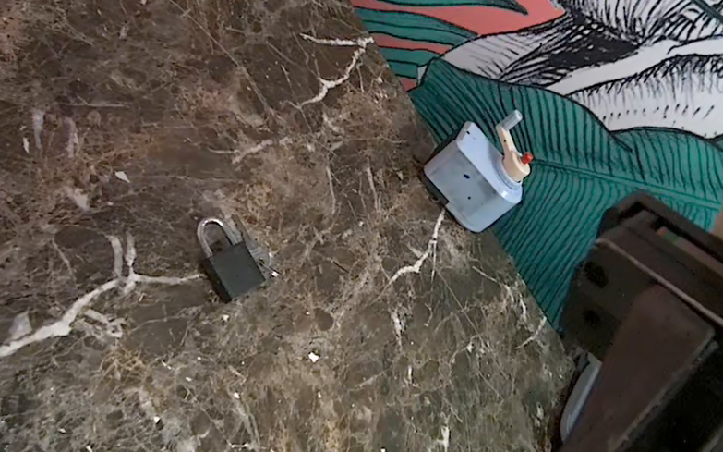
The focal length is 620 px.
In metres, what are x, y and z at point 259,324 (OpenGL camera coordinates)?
(-0.062, -0.058, -0.402)

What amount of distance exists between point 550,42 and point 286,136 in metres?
0.32

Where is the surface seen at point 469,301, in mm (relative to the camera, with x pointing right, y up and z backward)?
(106, -68, -585)

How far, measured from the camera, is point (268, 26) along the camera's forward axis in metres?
0.54

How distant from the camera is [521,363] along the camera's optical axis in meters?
0.60

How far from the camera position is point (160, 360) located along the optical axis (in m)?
0.35

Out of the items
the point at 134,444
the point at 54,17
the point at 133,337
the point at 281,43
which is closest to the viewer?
the point at 134,444

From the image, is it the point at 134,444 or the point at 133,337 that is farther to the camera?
the point at 133,337

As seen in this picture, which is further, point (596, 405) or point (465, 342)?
point (465, 342)

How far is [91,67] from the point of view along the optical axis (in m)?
0.40

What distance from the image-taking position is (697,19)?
1.883 feet

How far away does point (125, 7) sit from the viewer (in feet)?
1.44

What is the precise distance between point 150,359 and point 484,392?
30.2 cm

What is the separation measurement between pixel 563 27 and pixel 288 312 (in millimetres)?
420

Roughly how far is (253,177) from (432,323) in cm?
19.2

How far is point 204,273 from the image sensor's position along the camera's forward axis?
39.1 cm

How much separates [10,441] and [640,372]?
26.7 cm

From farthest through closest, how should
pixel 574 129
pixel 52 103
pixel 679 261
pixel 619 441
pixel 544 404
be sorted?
pixel 574 129, pixel 544 404, pixel 52 103, pixel 679 261, pixel 619 441

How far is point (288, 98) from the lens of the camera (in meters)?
0.52

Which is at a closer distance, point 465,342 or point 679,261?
point 679,261

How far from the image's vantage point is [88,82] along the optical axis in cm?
39.2

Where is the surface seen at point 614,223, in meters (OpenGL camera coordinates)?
(0.070, 0.001, -0.163)

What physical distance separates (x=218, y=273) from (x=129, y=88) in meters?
0.12
